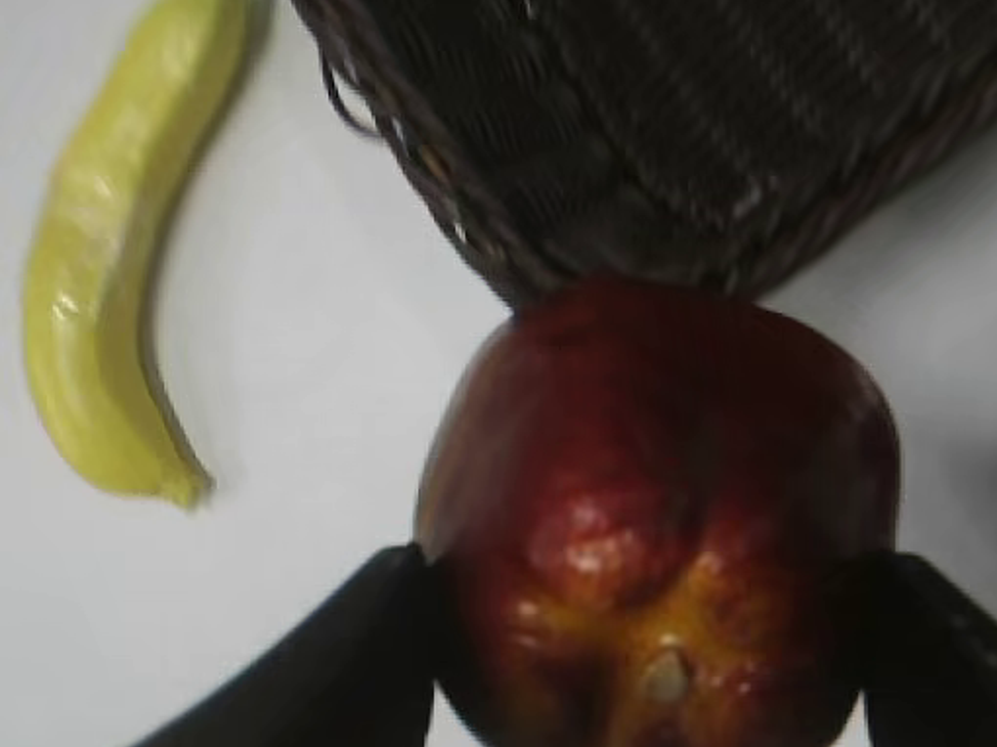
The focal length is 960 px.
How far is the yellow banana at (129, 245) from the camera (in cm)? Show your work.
True size ≈ 16.9 cm
Edges: (108, 491), (150, 4)
Apparent size = sqrt((150 - 108)^2 + (491 - 4)^2) = 489 px
Depth = focal length * true size / apparent size = 960 * 16.9 / 489 = 33.2 cm
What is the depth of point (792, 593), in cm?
10.8
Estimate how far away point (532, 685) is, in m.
0.108
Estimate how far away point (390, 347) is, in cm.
34.0
